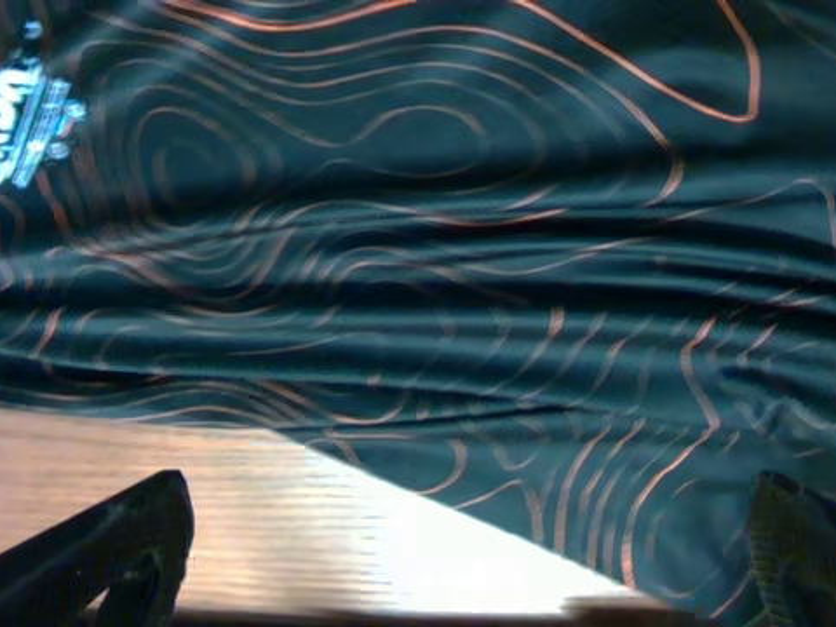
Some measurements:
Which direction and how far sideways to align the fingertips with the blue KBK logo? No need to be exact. 22 centimeters to the left
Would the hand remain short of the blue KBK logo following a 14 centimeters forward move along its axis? yep
